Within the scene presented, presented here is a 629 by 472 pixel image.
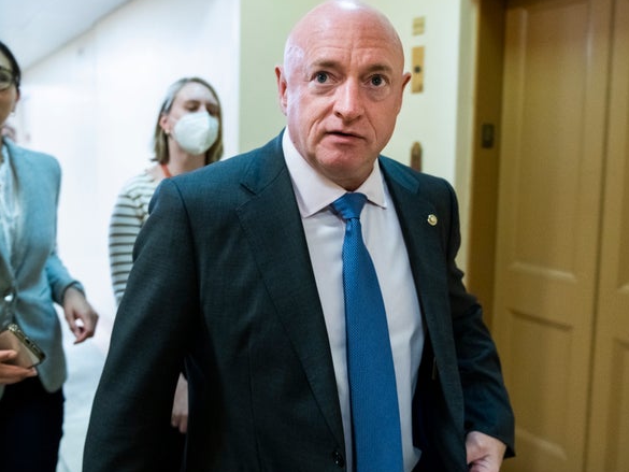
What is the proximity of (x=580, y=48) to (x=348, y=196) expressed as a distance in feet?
4.79

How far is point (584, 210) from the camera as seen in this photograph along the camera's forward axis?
2031 millimetres

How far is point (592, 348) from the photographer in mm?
2047

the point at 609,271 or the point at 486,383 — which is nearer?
the point at 486,383

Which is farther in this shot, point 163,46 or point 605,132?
point 163,46

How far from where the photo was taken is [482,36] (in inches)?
85.9

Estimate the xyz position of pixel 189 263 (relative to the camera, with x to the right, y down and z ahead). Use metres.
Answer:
(-0.19, 0.04, 0.90)

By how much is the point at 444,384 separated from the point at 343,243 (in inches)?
12.2

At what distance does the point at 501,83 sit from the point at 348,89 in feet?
5.10

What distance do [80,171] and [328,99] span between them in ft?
17.0

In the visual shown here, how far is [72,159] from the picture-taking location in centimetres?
588

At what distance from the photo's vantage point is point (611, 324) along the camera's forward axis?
6.50ft

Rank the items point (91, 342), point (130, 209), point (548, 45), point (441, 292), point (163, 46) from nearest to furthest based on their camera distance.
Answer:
point (441, 292) → point (130, 209) → point (548, 45) → point (163, 46) → point (91, 342)

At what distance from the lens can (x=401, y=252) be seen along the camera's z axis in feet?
3.53

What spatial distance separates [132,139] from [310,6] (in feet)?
6.41

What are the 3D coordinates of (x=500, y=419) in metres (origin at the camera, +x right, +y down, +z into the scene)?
(0.35, 0.34, 1.08)

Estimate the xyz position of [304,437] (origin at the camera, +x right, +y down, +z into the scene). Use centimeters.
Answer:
(-1, 31, 89)

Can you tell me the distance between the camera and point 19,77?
162cm

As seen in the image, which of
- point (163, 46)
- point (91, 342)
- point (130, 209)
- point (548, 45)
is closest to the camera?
point (130, 209)

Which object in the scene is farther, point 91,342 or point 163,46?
point 91,342

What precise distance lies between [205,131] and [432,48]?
96 centimetres

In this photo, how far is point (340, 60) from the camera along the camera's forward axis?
0.92 metres

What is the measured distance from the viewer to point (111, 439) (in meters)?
0.88
